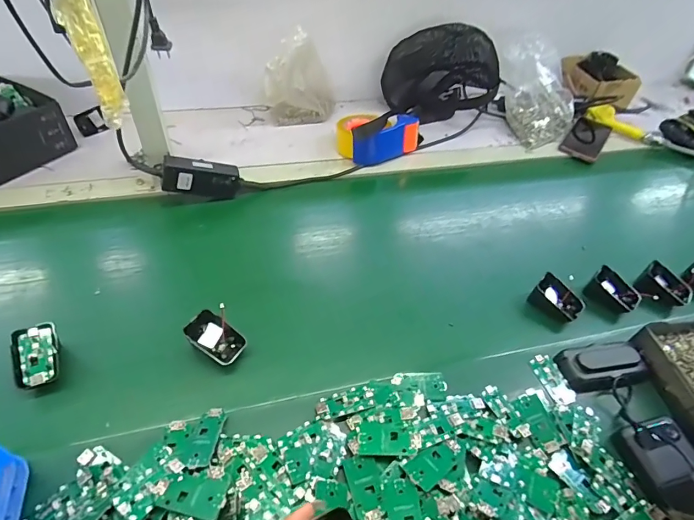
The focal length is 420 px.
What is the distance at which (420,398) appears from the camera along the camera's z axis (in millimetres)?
480

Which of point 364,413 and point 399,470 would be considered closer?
point 399,470

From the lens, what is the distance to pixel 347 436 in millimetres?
445

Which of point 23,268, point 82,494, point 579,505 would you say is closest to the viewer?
point 82,494

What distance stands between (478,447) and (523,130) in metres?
0.71

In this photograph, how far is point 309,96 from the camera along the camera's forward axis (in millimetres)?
885

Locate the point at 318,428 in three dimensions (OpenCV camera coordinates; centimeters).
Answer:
(-3.0, 18.0, 44.8)

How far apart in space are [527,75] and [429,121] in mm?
223

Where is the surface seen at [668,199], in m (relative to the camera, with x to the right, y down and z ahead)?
(0.645, -0.122, 0.842)

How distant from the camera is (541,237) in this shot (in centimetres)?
72.9

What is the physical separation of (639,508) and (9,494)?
0.60 metres

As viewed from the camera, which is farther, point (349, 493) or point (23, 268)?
point (23, 268)

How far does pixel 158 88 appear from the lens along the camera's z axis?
3.239ft

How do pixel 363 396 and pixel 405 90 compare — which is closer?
pixel 363 396

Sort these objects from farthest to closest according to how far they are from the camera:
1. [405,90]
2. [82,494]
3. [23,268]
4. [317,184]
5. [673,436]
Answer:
[405,90] > [317,184] > [23,268] > [673,436] > [82,494]

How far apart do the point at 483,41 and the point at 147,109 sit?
66.5 cm

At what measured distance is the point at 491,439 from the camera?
0.45m

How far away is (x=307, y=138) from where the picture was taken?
2.880 ft

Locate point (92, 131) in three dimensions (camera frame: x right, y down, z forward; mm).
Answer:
(-503, -255, 829)

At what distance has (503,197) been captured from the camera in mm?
793

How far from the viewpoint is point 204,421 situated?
1.463 ft

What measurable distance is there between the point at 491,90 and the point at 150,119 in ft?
2.28

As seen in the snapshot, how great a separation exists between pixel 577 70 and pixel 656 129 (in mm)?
229
